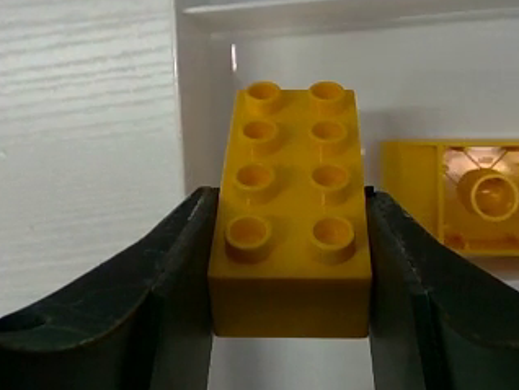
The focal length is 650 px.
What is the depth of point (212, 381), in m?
0.203
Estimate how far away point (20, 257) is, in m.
0.221
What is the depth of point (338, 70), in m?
0.205
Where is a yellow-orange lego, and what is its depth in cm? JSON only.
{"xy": [289, 266], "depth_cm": 11.8}
